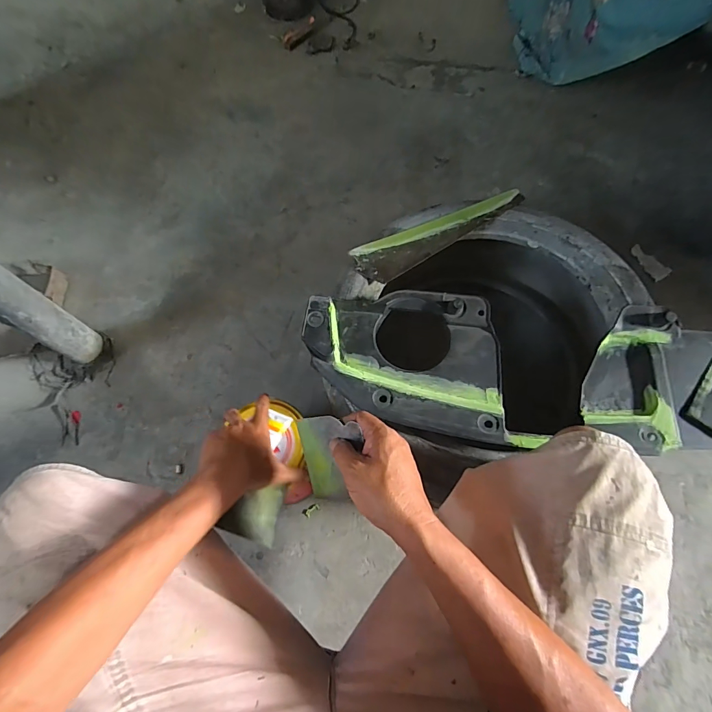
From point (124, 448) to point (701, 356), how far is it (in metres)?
1.032

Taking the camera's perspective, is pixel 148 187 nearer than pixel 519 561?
No

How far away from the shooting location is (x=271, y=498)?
52.4 cm

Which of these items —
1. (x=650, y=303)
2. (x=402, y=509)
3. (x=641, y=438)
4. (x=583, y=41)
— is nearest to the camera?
(x=402, y=509)

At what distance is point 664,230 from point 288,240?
38.11 inches

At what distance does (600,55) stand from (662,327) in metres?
0.809

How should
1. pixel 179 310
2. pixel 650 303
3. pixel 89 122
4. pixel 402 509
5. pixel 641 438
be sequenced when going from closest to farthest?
pixel 402 509
pixel 641 438
pixel 650 303
pixel 179 310
pixel 89 122

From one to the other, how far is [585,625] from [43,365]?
41.69 inches

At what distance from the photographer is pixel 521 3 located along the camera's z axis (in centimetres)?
112.6

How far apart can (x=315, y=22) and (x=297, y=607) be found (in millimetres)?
1648

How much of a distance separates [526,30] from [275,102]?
2.567 ft

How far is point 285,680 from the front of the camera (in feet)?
1.244

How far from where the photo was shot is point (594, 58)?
3.268 feet

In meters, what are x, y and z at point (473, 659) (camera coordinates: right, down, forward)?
(0.100, 0.258, 0.328)

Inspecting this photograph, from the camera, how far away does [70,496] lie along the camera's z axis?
44.3 centimetres

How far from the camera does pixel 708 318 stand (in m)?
0.869

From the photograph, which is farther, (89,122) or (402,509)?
(89,122)

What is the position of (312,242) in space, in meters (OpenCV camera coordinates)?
(-0.107, -0.281, 0.960)

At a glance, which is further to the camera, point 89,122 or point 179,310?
point 89,122

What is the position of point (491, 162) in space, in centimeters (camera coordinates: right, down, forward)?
(38.3, -54.5, 108.8)

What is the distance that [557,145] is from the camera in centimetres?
121.2

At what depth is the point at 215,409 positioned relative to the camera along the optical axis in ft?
2.672

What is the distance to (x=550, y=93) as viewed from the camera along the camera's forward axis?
1.183m
